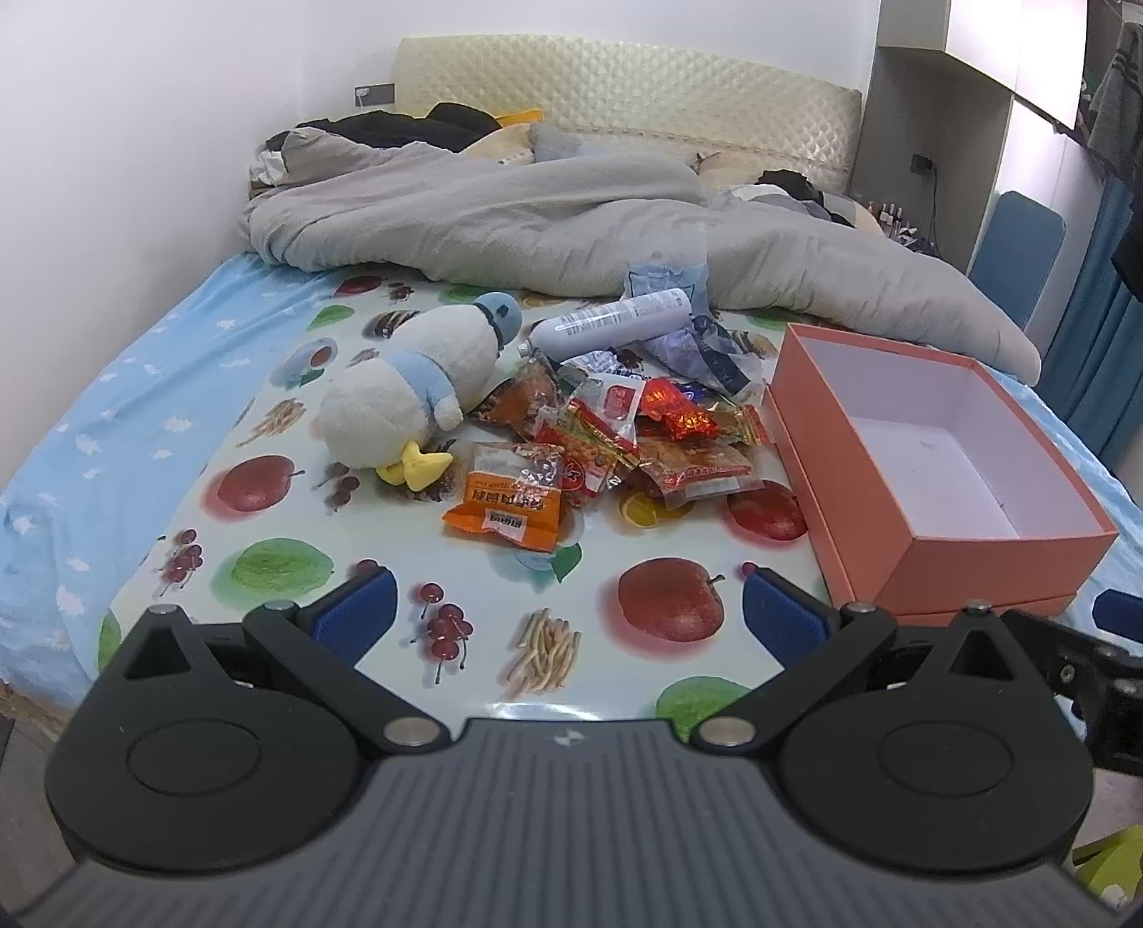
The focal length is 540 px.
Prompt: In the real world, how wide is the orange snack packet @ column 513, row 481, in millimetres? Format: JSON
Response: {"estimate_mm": 84}

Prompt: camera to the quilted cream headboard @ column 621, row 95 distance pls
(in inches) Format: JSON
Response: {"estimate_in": 65.2}

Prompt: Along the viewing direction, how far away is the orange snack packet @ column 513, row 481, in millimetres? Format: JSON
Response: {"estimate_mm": 461}

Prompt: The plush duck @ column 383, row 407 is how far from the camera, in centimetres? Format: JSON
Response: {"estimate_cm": 43.2}

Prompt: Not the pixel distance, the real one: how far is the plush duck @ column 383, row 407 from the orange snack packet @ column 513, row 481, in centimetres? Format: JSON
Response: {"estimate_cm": 12.9}

